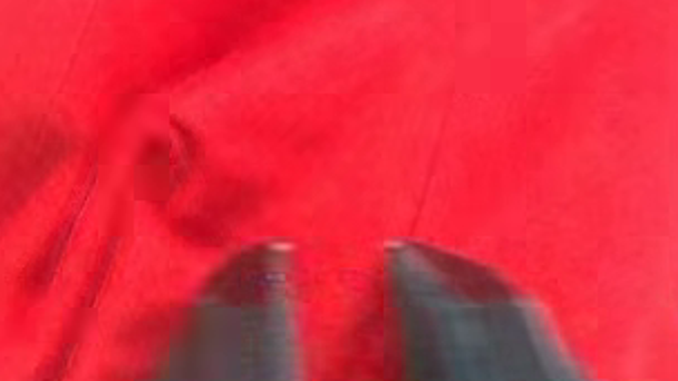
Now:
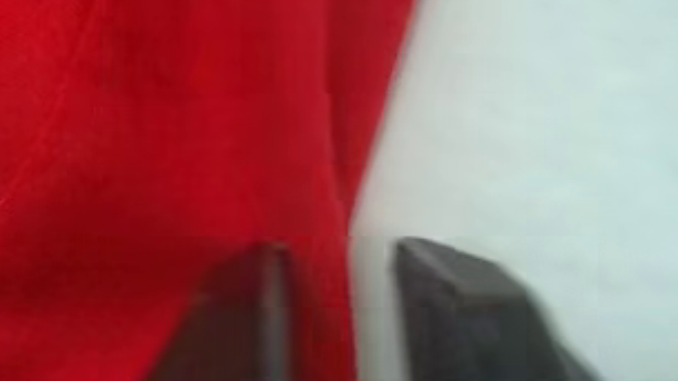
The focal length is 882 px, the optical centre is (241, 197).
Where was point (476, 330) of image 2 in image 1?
on the gripper
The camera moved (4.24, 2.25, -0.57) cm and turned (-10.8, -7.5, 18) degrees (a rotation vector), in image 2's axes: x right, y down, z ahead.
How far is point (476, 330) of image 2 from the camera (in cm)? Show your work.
Same point in image 1: it moves with the camera, so can't triangulate
Estimated depth ≈ 7.3 cm
